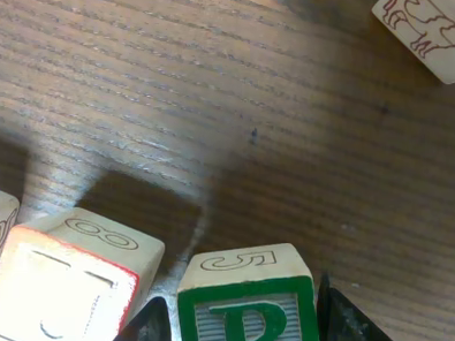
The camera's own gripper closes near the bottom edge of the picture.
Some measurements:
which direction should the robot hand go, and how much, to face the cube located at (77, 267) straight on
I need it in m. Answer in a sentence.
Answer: Shift it 0.034 m left and 0.022 m up.
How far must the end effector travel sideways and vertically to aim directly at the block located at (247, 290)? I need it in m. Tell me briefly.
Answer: 0.002 m right and 0.019 m up in the gripper frame.
